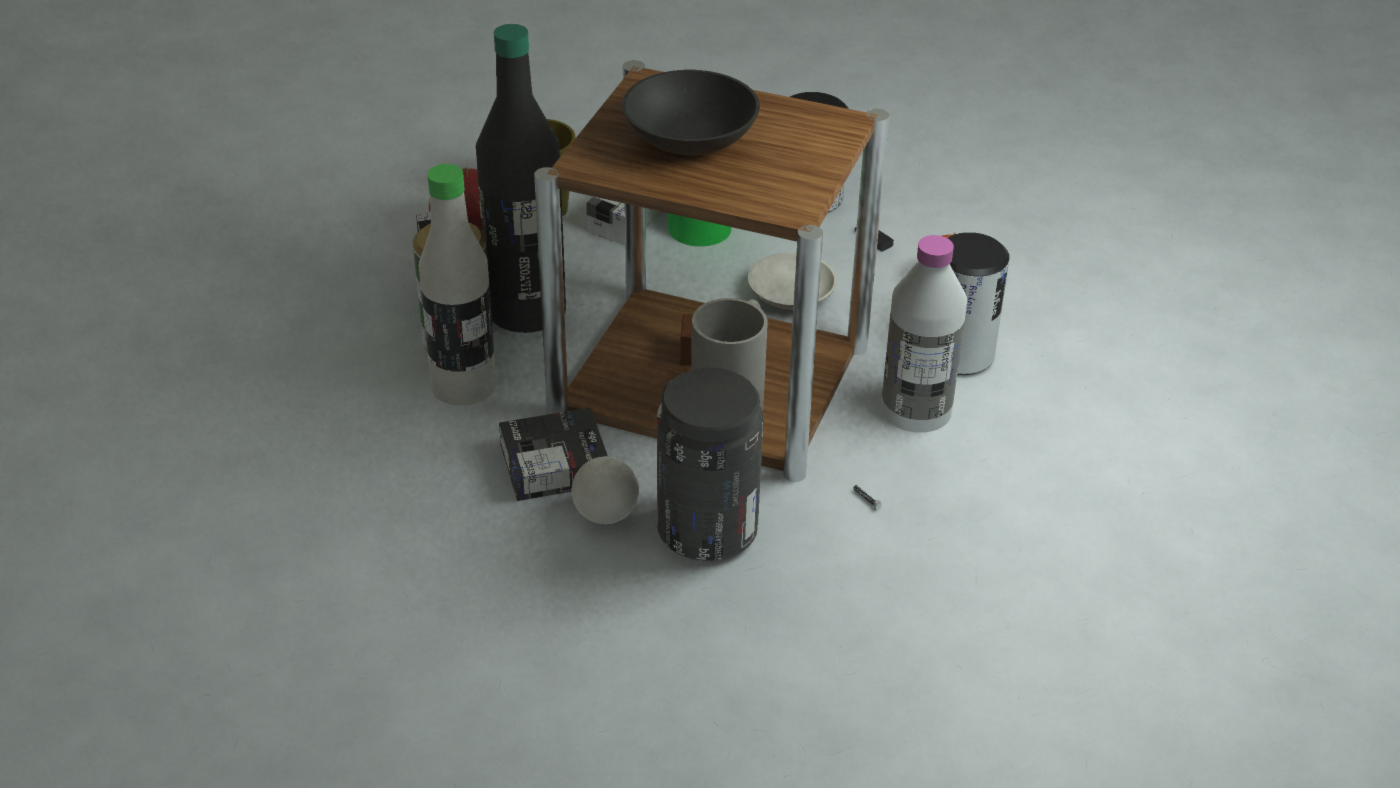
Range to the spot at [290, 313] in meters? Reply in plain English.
The range from the camera to the spot at [290, 313] is 1.76 metres.
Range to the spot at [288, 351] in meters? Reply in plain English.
The range from the camera to the spot at [288, 351] is 1.71 metres.
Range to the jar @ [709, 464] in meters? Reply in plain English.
The range from the camera to the jar @ [709, 464] is 1.43 metres.
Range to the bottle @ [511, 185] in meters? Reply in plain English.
The range from the camera to the bottle @ [511, 185] is 1.63 metres.
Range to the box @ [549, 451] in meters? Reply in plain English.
The range from the camera to the box @ [549, 451] is 1.56 metres.
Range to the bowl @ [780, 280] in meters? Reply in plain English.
The range from the camera to the bowl @ [780, 280] is 1.80 metres.
